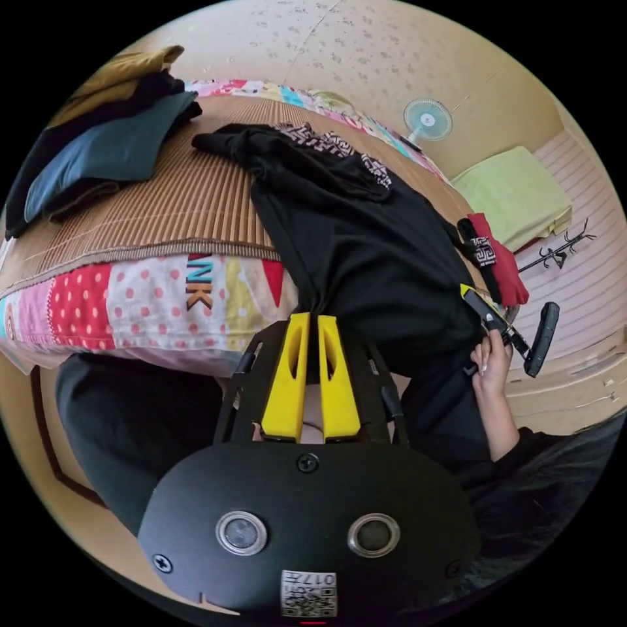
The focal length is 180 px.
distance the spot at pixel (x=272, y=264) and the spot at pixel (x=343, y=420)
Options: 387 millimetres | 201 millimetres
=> 201 millimetres
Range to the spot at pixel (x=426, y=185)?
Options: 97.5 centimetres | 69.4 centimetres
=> 69.4 centimetres
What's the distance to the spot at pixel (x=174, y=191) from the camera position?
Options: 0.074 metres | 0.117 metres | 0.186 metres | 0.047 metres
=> 0.186 metres
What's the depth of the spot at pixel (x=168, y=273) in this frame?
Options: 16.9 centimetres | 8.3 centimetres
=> 16.9 centimetres
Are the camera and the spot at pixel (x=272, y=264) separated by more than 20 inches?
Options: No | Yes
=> No
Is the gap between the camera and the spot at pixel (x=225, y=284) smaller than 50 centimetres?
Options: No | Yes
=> Yes
